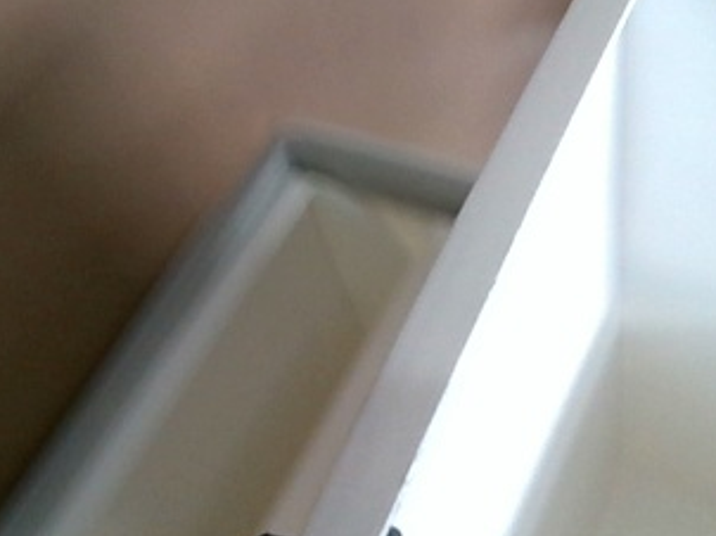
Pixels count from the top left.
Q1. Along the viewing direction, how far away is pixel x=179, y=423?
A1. approximately 327 mm

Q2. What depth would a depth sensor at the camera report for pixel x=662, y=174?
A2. approximately 267 mm

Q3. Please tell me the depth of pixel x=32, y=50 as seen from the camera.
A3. approximately 257 mm

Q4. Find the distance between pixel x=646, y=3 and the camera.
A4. approximately 221 mm

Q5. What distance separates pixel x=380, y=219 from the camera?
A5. approximately 347 mm

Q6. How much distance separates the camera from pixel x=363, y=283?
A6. approximately 358 mm

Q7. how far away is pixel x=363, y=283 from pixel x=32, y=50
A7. approximately 153 mm

